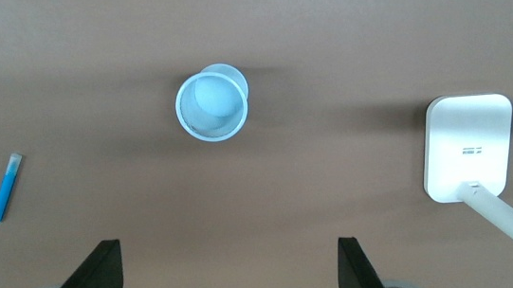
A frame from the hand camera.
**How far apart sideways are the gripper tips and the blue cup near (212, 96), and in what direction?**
Left by 1.8 inches

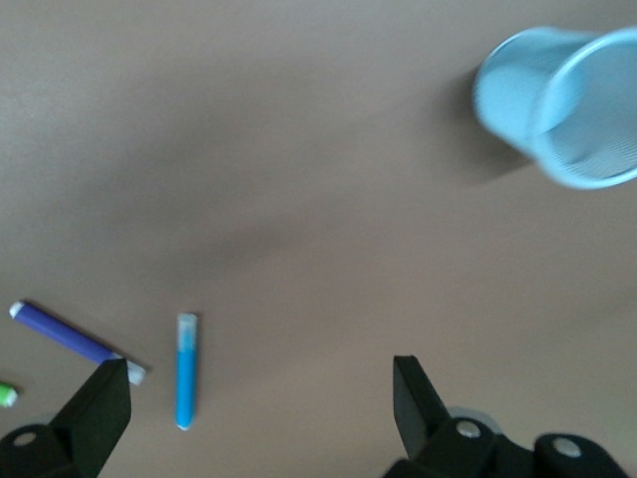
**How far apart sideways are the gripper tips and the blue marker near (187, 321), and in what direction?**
Left by 3.3 inches

